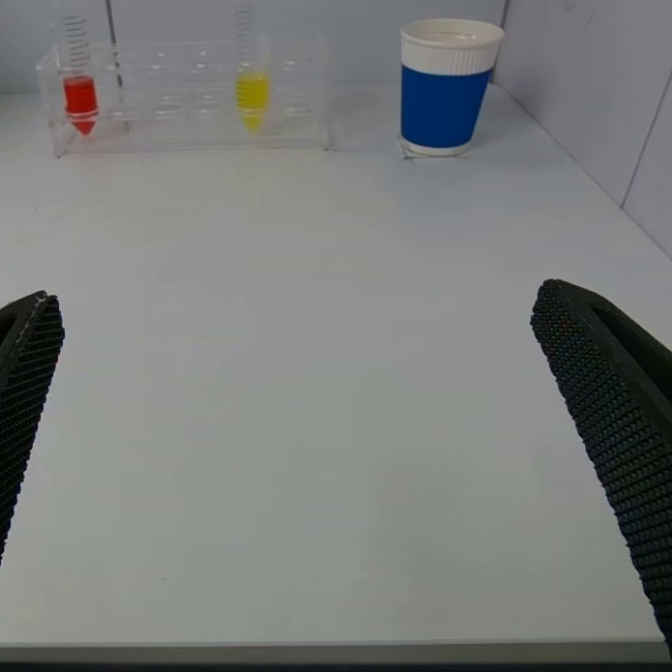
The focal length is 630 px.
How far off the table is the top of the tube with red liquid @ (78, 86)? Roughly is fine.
Its top is 0.10 metres up.
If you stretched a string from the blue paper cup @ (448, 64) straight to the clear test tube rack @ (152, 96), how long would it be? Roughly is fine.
It comes to 0.26 metres.
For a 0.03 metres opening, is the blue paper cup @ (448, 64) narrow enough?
No.
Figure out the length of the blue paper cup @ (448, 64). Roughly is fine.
Maybe 0.11 metres.
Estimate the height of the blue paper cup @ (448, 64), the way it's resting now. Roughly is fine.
It stands 0.09 metres high.
